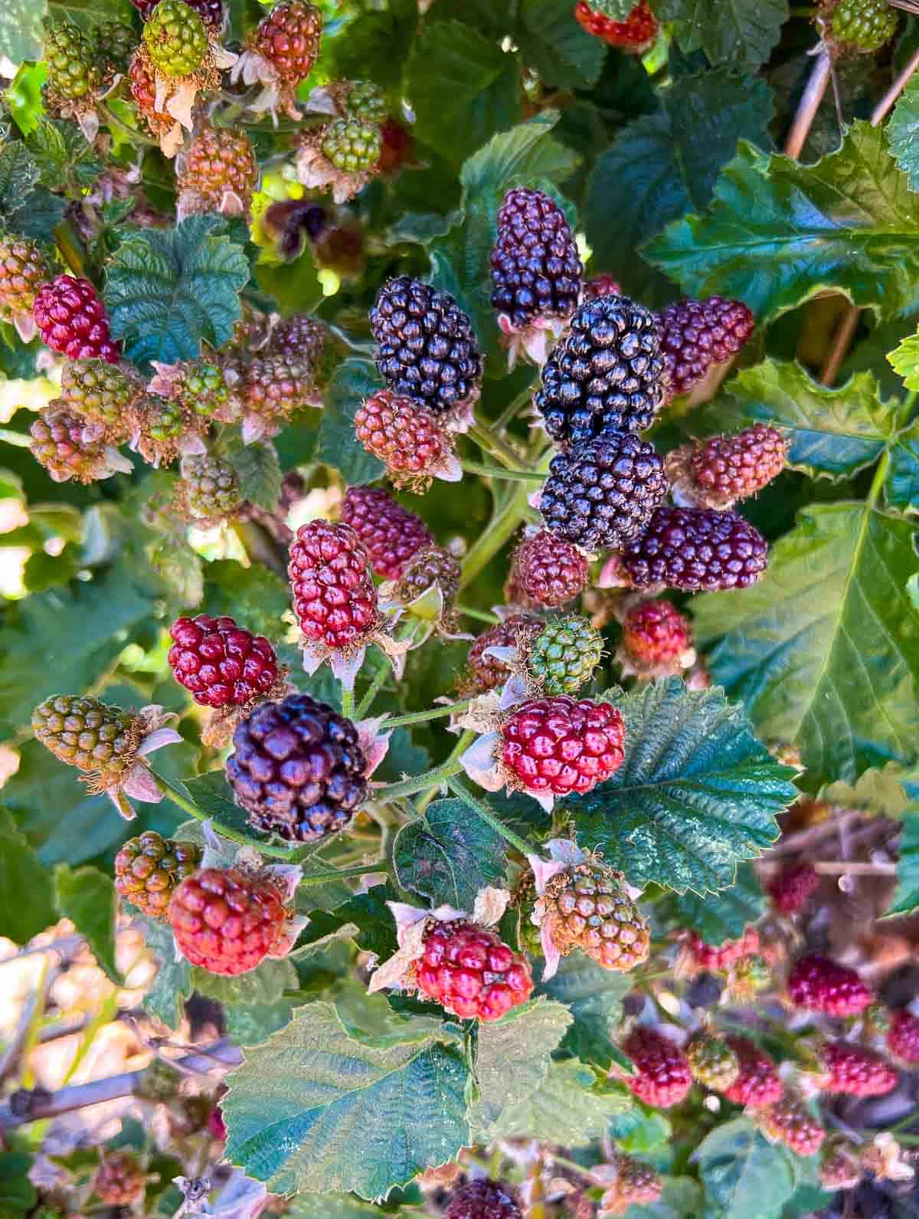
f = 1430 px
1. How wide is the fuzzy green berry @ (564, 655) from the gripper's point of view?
13 mm
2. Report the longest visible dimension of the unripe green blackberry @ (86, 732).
17 mm
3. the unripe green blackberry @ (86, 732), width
11 mm
